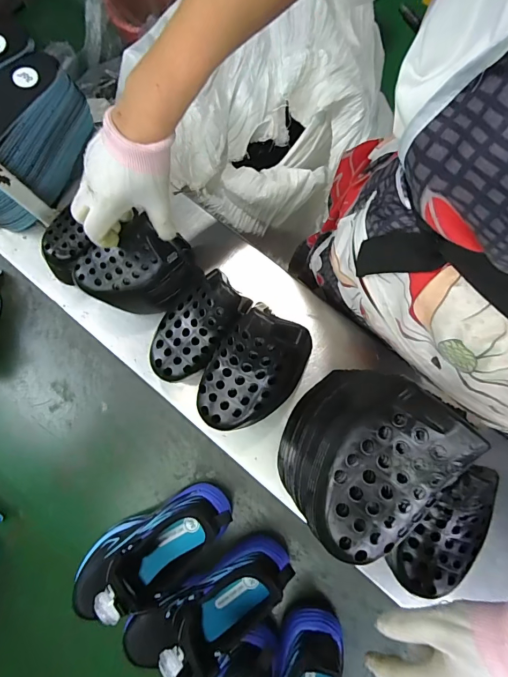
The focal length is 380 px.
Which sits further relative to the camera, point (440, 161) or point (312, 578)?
point (312, 578)

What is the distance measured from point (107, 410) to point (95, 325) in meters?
0.119

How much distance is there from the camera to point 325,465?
31.3cm

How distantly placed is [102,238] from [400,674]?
48.0 cm

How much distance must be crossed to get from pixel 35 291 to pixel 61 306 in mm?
63

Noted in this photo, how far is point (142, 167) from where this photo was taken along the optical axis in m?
0.330

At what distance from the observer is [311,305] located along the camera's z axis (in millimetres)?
520

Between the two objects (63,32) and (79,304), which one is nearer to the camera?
(79,304)

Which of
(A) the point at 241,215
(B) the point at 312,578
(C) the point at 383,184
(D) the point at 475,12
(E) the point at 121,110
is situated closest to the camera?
(D) the point at 475,12

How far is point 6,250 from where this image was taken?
0.544 metres

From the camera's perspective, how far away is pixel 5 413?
1.747ft

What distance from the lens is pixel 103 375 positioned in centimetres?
52.6

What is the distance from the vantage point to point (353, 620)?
47.2cm

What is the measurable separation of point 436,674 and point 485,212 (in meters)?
0.350

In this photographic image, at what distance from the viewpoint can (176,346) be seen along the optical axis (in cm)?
42.6

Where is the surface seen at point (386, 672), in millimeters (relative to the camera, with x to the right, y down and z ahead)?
(115, 290, 339)

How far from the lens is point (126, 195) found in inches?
13.73

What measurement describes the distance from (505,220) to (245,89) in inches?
30.34

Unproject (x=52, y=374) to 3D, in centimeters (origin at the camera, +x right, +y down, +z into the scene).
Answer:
(-28.7, 5.1, 53.3)

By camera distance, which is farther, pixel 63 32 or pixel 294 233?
pixel 63 32

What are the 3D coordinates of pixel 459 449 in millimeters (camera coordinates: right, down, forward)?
(145, 79, 272)

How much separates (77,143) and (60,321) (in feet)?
0.868

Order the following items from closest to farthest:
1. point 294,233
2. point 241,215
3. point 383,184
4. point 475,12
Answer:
point 475,12
point 383,184
point 241,215
point 294,233
